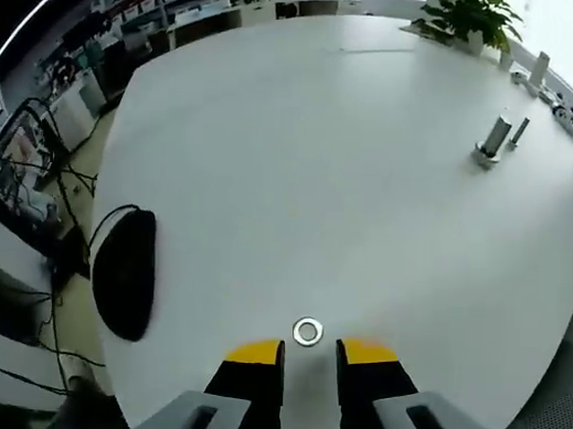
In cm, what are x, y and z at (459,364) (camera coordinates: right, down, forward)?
(12.1, 10.4, 10.4)

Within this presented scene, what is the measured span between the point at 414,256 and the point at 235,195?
0.16m

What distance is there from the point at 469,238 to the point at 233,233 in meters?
0.20

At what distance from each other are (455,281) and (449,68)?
552 millimetres

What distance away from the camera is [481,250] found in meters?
0.15

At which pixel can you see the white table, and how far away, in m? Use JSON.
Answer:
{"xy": [325, 167], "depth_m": 0.212}

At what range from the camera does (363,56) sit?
0.39 metres

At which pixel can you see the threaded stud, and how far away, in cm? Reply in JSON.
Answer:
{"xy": [494, 142], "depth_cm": 17.2}

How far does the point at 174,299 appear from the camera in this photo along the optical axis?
0.518 ft

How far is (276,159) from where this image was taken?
0.734 feet

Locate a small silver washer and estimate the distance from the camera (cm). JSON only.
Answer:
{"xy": [307, 331], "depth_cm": 13.7}

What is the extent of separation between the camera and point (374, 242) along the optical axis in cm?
16.6

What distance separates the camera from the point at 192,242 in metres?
0.18

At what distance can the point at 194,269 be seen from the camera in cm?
17.0

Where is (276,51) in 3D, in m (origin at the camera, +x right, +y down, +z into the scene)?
(-0.031, -0.369, 0.433)

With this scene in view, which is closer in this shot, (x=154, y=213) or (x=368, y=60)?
(x=154, y=213)

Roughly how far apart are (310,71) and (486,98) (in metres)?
0.37

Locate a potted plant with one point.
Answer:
[468, 12]

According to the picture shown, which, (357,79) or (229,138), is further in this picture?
(357,79)

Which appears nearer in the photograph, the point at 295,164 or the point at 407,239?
the point at 407,239

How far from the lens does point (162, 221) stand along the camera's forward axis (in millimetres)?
200
